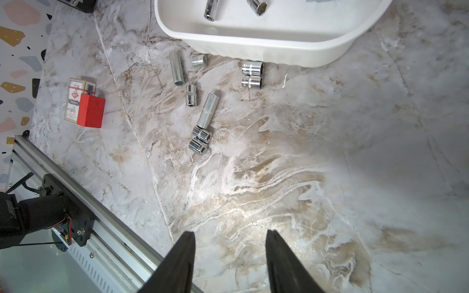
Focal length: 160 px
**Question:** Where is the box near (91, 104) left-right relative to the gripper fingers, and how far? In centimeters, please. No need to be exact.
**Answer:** 28 cm to the left

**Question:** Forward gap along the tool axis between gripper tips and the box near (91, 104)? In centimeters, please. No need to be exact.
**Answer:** 26 cm

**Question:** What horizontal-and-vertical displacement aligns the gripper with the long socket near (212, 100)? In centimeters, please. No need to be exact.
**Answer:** 3 cm to the left and 4 cm up

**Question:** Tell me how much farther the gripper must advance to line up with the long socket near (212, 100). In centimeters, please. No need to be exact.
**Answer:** 17 cm

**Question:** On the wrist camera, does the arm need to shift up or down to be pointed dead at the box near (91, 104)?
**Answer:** up

